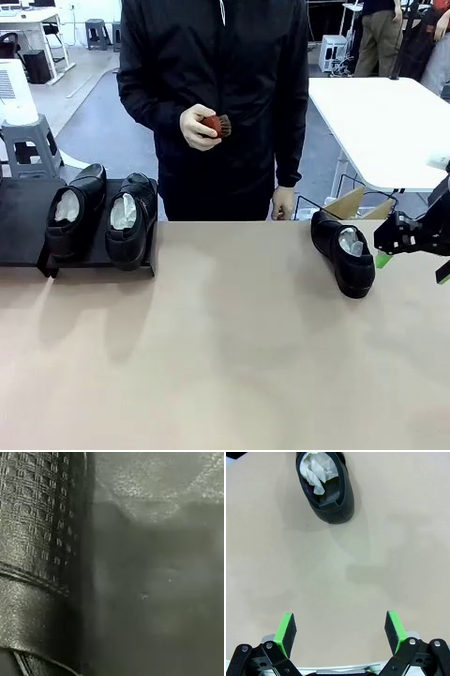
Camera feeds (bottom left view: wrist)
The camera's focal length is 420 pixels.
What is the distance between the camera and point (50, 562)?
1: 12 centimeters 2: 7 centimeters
1
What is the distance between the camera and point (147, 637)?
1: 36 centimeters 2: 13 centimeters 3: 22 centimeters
3
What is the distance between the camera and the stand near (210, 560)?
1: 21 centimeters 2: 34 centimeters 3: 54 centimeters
1
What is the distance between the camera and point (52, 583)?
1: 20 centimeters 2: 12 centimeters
2
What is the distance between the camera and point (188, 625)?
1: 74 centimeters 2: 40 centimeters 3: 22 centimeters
3
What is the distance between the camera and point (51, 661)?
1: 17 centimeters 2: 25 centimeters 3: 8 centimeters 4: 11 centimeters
4
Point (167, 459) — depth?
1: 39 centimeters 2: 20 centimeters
2
